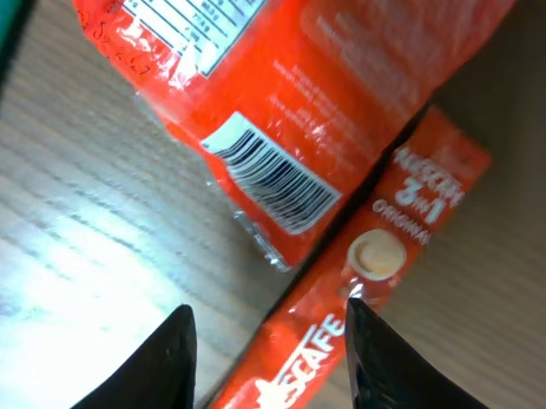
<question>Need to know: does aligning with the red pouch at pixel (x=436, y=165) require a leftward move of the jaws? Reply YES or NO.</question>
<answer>NO</answer>
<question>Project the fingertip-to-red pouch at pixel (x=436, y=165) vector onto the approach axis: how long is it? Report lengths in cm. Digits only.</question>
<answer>4.9</answer>
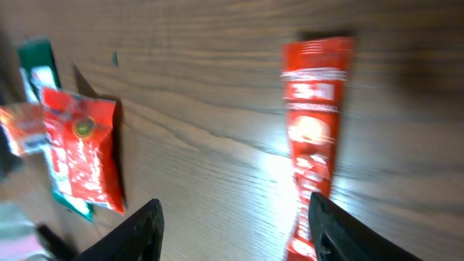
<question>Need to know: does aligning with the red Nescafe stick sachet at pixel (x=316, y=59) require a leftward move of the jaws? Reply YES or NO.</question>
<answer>NO</answer>
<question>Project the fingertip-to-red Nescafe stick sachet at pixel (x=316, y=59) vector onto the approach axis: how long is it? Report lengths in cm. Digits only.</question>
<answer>5.9</answer>
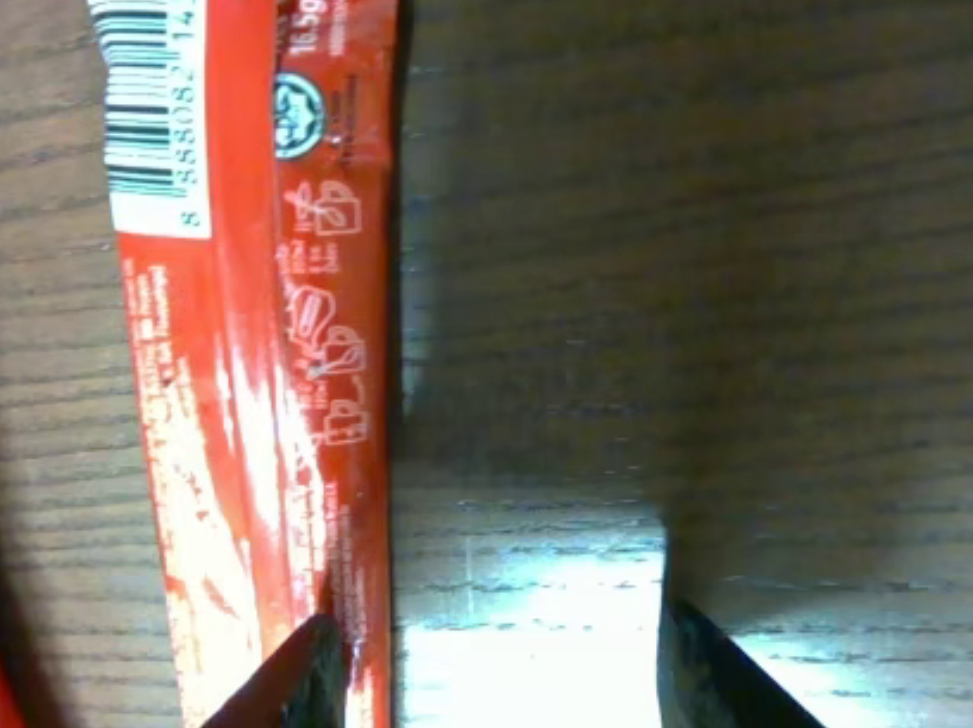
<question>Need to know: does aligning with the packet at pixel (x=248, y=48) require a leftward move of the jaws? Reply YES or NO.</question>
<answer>YES</answer>
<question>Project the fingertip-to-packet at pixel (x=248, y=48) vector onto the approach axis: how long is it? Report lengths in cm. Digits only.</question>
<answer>1.3</answer>
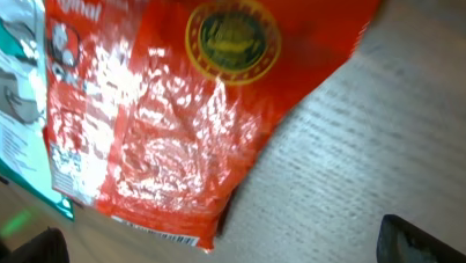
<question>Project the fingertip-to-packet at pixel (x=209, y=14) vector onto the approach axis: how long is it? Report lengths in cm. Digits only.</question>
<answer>4.7</answer>
